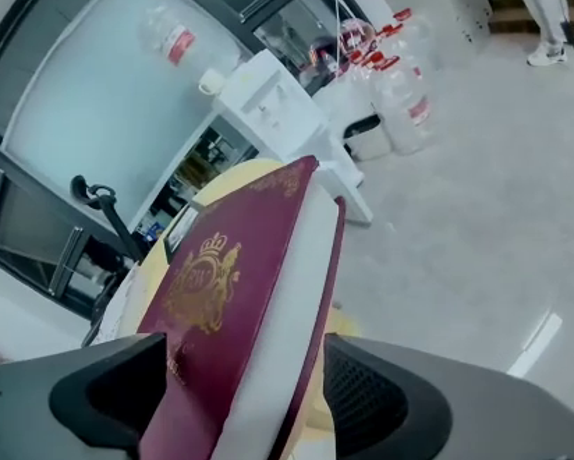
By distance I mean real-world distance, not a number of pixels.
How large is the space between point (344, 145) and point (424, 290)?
3.057 ft

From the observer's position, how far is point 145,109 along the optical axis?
1.063 metres

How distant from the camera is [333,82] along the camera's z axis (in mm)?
1301

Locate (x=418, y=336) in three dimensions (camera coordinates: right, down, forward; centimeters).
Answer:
(46.5, 35.7, 64.8)

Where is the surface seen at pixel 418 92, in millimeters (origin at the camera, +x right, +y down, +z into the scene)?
(629, -618, 830)

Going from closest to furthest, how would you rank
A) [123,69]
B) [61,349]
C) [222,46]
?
[222,46]
[123,69]
[61,349]

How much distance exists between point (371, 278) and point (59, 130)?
2.040 metres

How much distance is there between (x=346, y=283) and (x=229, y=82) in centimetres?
96.5

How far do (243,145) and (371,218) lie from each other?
1138 millimetres

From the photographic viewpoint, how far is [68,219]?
1.004 metres

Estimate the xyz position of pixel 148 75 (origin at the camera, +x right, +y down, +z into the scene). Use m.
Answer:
(-0.836, -1.008, 0.981)

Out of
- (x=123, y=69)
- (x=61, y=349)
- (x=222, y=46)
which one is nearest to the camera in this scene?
(x=222, y=46)

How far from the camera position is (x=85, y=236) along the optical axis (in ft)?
3.656

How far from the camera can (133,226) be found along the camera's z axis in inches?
52.26

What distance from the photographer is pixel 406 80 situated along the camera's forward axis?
79.6cm

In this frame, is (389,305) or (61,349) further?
(61,349)

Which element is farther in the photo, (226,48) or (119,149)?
(119,149)

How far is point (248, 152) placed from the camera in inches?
59.83

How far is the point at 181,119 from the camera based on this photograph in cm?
119.7

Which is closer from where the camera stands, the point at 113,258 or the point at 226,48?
the point at 226,48

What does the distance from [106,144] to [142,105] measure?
365mm

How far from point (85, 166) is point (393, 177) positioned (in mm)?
1923

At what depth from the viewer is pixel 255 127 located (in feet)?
2.722
